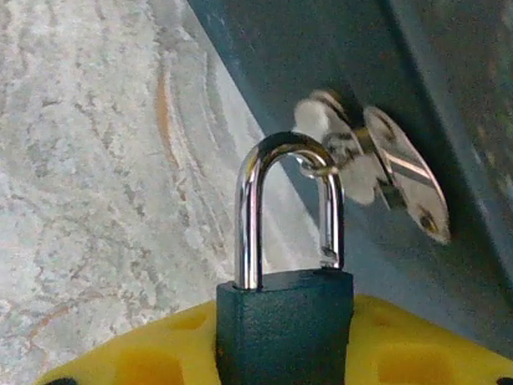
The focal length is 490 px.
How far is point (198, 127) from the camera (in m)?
0.12
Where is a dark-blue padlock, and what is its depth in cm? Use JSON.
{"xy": [285, 353], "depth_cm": 7.0}
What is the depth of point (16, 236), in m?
0.11
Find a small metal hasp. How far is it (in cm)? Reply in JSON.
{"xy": [378, 155], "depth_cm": 7.5}
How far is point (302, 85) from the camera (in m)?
0.09
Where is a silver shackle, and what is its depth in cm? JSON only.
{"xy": [290, 180], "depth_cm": 13.2}
